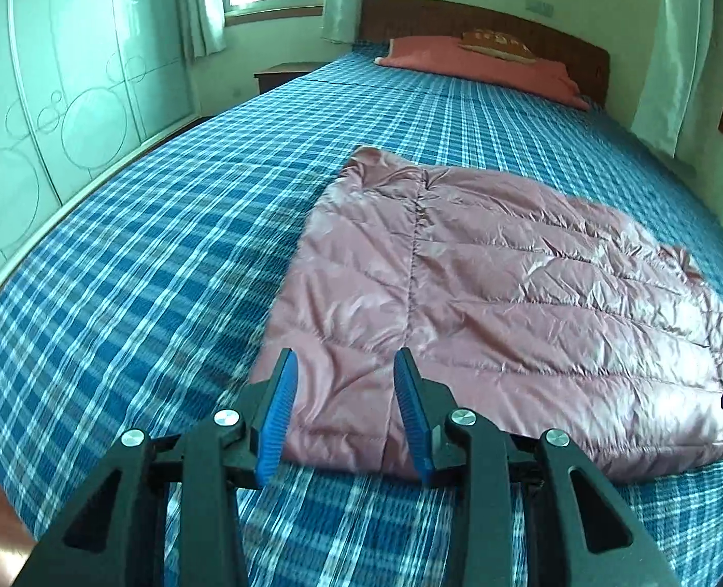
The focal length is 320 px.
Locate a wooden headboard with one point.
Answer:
[493, 23]

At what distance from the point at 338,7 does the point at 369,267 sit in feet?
5.28

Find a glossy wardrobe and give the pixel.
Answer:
[37,100]

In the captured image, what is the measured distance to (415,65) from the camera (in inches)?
40.04

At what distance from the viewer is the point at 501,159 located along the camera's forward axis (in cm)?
46.8

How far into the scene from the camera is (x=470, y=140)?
0.52 metres

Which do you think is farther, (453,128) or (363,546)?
(453,128)

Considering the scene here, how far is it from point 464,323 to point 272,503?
0.16 metres

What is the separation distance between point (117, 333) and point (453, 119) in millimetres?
690

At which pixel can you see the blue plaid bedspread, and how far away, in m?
[151,255], 0.277 m

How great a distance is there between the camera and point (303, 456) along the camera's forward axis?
0.15 meters

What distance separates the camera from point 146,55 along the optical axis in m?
1.18

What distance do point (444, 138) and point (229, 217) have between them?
0.40m

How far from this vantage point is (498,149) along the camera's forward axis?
1.636ft

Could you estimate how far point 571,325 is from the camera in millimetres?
183

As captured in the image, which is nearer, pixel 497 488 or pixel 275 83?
pixel 497 488

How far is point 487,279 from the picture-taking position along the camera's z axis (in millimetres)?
208

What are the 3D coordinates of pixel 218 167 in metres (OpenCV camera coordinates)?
(-0.202, -0.179, 0.396)

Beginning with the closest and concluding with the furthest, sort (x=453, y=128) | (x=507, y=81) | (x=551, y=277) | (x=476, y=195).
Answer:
(x=551, y=277), (x=476, y=195), (x=453, y=128), (x=507, y=81)

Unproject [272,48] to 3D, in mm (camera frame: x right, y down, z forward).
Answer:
(-492, -1404, 1381)
